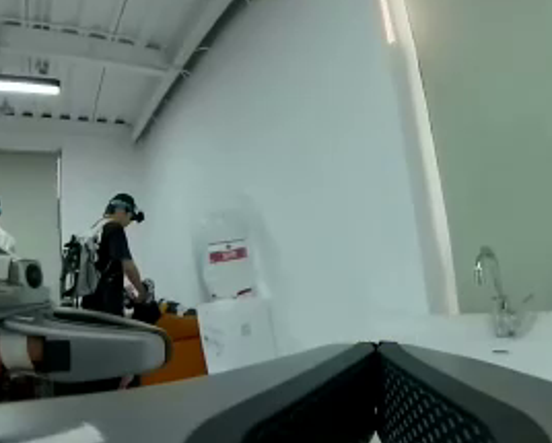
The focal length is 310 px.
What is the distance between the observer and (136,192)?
4217 mm

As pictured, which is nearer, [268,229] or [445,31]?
[445,31]

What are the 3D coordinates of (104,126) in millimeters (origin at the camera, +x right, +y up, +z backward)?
(-2334, 1184, -4092)

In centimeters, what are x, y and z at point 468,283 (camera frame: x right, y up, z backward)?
(62.8, -22.4, -90.1)

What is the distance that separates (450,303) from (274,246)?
897mm

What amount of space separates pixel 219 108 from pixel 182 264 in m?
1.448

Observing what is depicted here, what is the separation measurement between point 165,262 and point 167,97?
1698 mm

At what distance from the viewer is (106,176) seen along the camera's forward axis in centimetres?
405.9

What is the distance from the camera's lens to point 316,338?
137.6 centimetres

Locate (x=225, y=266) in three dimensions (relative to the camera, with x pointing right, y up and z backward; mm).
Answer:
(-263, -233, -1678)

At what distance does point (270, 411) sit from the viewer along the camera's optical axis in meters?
0.067

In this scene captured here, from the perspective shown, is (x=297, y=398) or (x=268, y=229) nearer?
(x=297, y=398)

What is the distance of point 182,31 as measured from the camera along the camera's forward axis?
8.047ft

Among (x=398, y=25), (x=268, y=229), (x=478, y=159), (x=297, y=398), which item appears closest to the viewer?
(x=297, y=398)

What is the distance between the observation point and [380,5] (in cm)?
97.8

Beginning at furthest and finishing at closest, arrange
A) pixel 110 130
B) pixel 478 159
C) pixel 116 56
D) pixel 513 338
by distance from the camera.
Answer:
pixel 110 130
pixel 116 56
pixel 478 159
pixel 513 338

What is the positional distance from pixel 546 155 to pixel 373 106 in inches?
24.12

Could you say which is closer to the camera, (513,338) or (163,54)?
(513,338)

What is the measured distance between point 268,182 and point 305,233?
38.7 cm

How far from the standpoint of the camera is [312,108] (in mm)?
1314

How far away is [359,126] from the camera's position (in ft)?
3.566

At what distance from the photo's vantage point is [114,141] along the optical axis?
4151mm

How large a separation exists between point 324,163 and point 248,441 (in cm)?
124.9
